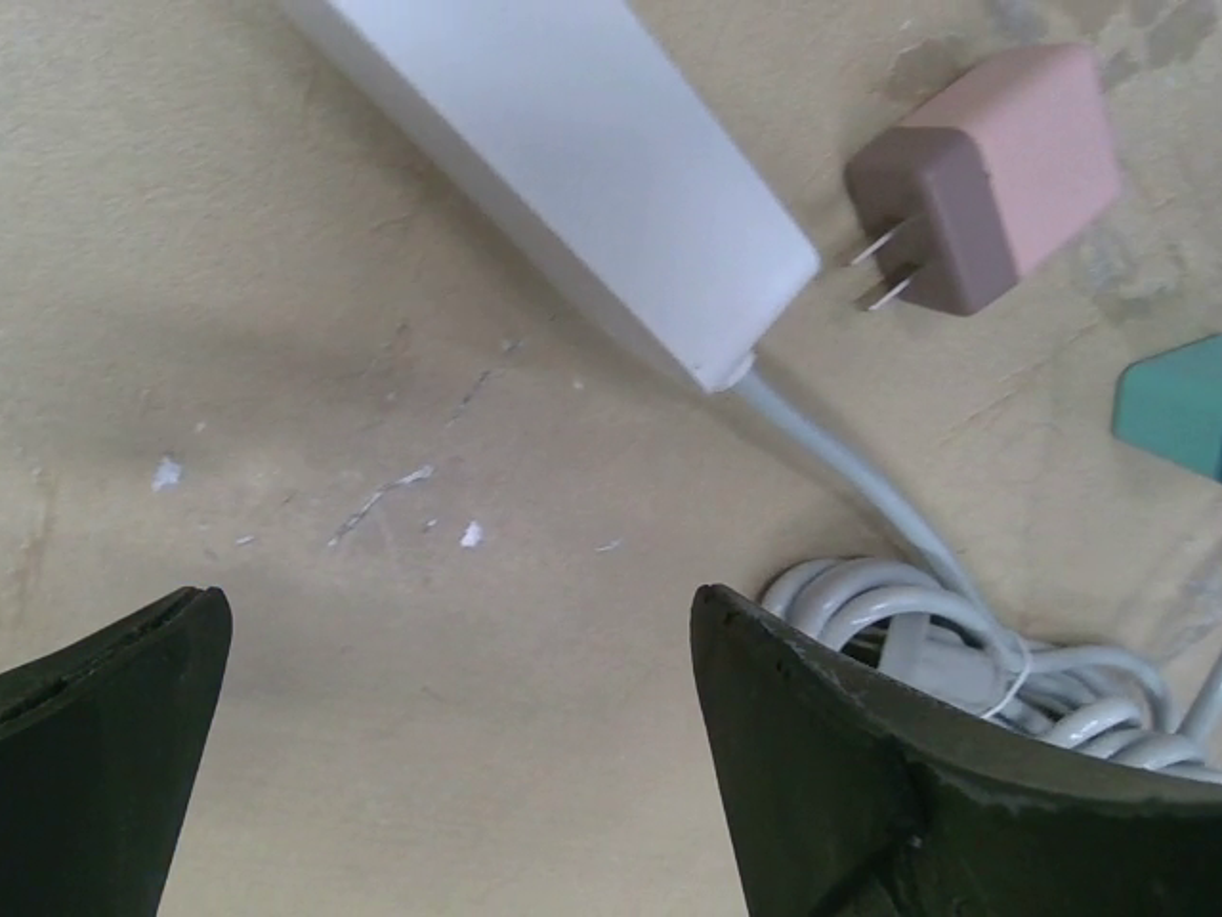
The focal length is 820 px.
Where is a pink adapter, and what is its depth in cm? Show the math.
Position in the image: (978, 186)
Endpoints: (933, 99), (1046, 258)
Span in the image = sqrt((1046 - 933)**2 + (258 - 99)**2) = 195 px
Real span ~ 4.3 cm
Depth = focal length * real span / span in the image = 820 * 4.3 / 195 = 18.1 cm
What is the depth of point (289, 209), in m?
0.161
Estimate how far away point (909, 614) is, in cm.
21.0
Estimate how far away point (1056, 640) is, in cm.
27.8
